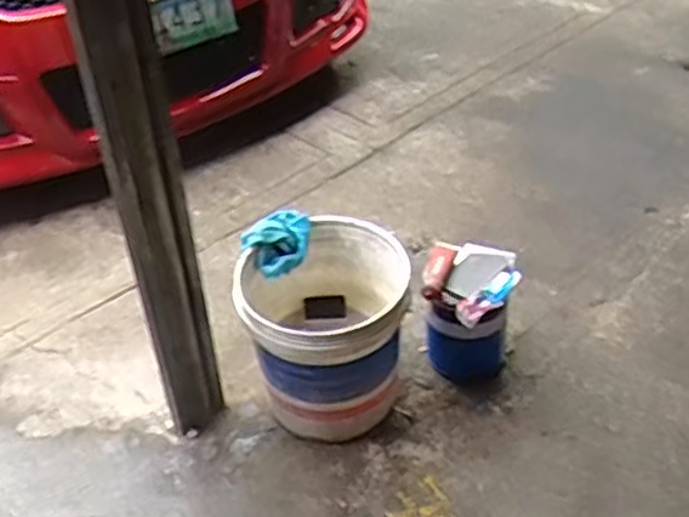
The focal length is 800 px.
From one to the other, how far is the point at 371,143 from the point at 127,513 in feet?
4.424

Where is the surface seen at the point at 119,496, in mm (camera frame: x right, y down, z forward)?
(-413, 437, 1451)

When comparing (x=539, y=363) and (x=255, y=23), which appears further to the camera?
(x=255, y=23)

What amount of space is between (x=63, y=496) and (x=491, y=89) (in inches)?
77.50

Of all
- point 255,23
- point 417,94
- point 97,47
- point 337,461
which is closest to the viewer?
point 97,47

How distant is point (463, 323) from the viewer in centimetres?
145.1

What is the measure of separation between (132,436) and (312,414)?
36.4 centimetres

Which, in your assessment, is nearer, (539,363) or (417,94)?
(539,363)

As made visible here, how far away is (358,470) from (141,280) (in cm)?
53.0

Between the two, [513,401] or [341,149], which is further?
[341,149]

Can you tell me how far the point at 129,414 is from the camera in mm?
1589

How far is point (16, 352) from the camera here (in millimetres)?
1736

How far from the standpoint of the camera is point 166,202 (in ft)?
4.051

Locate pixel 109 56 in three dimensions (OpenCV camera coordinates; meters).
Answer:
(-0.309, -0.266, 1.041)

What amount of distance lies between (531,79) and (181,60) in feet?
4.085

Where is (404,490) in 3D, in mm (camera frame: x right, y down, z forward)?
(108, 417, 1431)

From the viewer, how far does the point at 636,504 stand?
55.56 inches

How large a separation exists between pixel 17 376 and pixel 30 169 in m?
0.625

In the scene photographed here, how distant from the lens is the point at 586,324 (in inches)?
68.50

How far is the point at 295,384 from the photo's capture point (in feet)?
4.769

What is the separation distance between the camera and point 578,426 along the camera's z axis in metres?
1.548

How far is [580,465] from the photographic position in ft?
4.883

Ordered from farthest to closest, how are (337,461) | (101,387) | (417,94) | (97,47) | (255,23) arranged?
(417,94) > (255,23) > (101,387) > (337,461) > (97,47)
